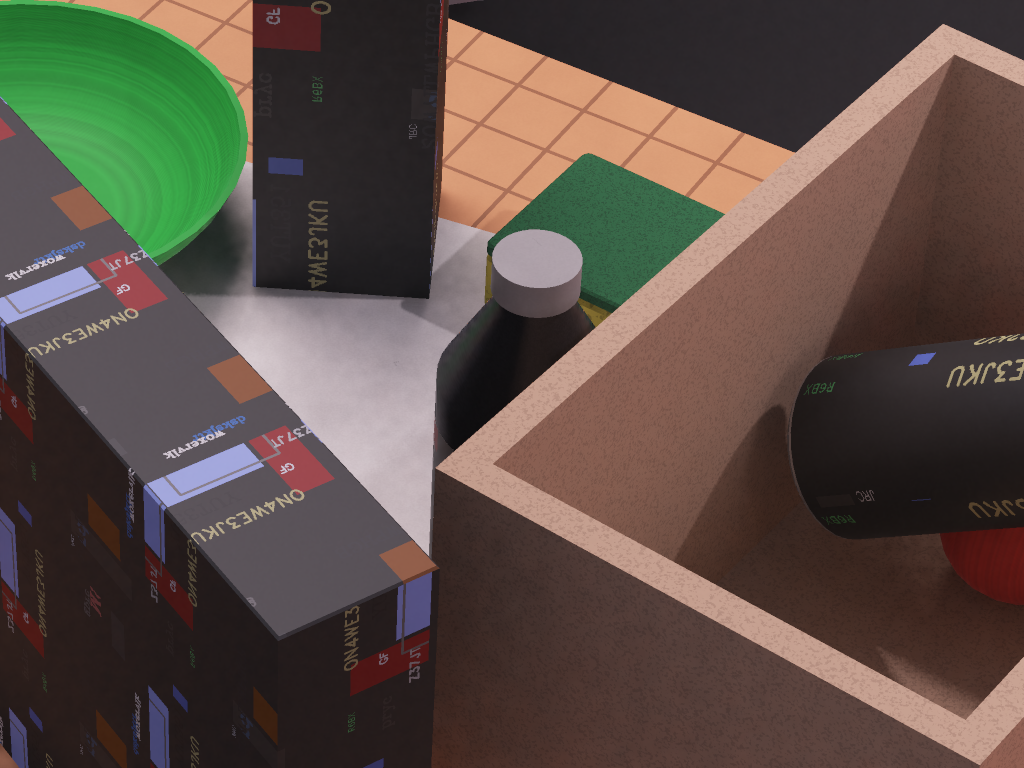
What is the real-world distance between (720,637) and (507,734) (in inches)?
4.74

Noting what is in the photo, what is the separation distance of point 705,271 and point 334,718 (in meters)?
0.23

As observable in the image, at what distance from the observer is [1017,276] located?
4.781 ft

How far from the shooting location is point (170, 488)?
1.18 metres

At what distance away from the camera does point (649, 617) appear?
122.1 cm

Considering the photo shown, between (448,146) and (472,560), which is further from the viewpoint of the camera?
(448,146)

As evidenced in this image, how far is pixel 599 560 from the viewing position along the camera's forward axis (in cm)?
122.1

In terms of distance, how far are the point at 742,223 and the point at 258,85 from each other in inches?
9.48

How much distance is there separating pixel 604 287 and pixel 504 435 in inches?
10.79

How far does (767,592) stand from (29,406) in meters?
0.33

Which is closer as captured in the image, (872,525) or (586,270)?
(872,525)

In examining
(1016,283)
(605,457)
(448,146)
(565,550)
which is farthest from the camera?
(448,146)

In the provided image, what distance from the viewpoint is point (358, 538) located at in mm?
1167

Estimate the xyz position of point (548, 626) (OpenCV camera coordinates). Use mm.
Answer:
(11, 76, 1255)

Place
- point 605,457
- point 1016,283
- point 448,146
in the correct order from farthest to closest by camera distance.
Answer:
1. point 448,146
2. point 1016,283
3. point 605,457

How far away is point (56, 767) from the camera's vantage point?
1340 millimetres

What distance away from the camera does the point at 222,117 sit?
1.59 m

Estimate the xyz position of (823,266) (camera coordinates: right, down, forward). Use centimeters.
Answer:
(11.0, -4.1, 140.3)

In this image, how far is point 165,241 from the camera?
156.4 cm

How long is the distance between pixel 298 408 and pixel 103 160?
164 millimetres

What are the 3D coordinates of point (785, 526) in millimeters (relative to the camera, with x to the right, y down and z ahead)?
(101, 53, 1475)

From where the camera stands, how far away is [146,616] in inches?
47.92
